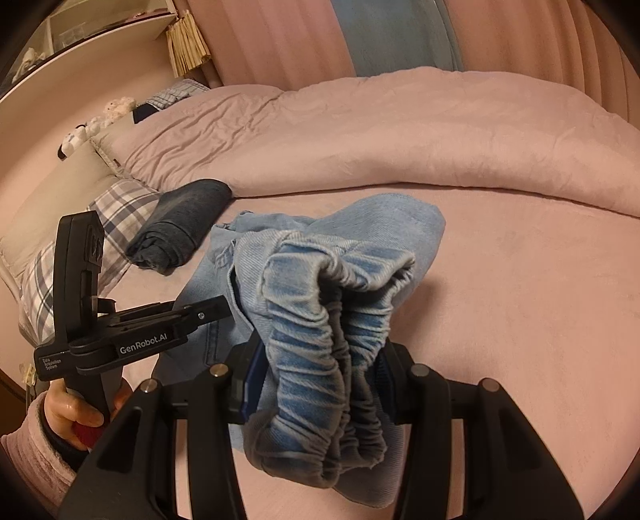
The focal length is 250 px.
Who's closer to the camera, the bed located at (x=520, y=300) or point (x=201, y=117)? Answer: The bed located at (x=520, y=300) is closer.
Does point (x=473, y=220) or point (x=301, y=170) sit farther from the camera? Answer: Probably point (x=301, y=170).
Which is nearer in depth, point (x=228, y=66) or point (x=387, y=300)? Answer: Point (x=387, y=300), I think.
